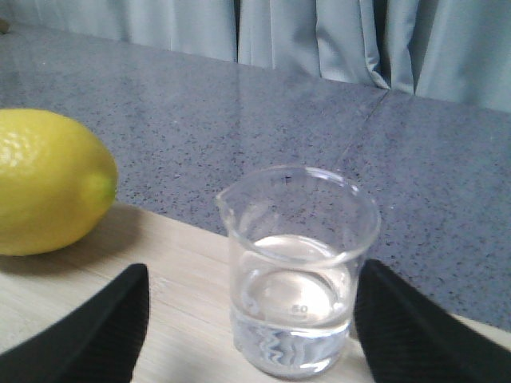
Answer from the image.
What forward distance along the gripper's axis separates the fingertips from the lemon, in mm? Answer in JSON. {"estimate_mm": 48}
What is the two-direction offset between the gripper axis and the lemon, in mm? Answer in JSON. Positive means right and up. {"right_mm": -78, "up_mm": 22}
